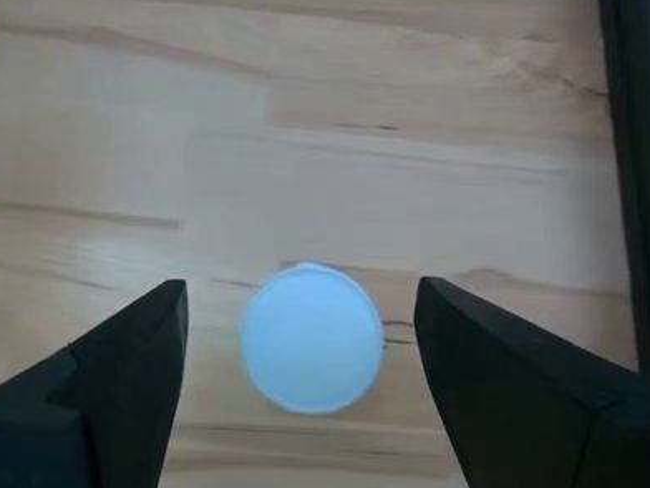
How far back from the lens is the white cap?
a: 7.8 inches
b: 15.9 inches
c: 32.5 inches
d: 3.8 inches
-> d
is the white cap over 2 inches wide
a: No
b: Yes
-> a
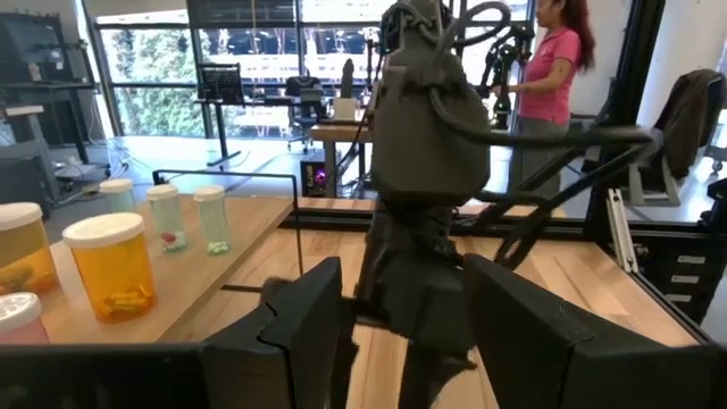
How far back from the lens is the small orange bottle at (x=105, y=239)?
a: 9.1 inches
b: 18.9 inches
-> a
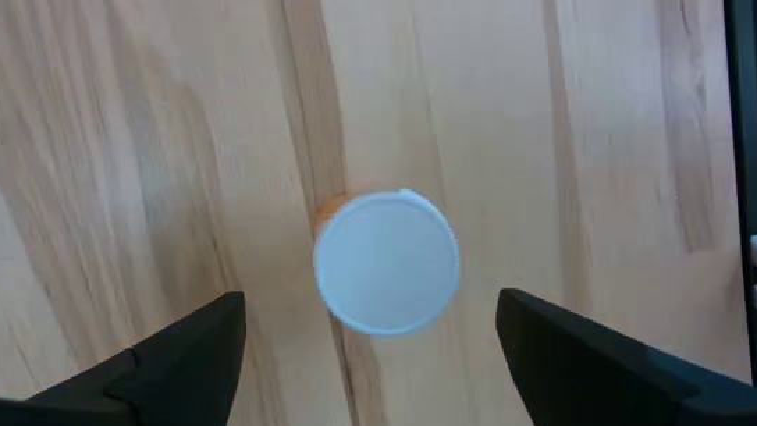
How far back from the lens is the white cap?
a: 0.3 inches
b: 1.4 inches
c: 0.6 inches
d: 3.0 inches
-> d
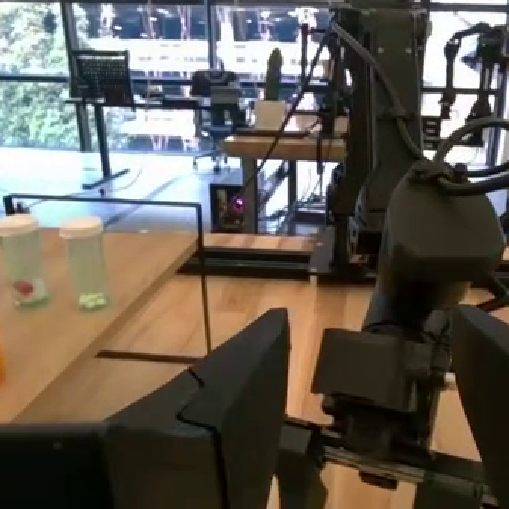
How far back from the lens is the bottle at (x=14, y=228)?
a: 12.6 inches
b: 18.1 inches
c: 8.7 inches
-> a
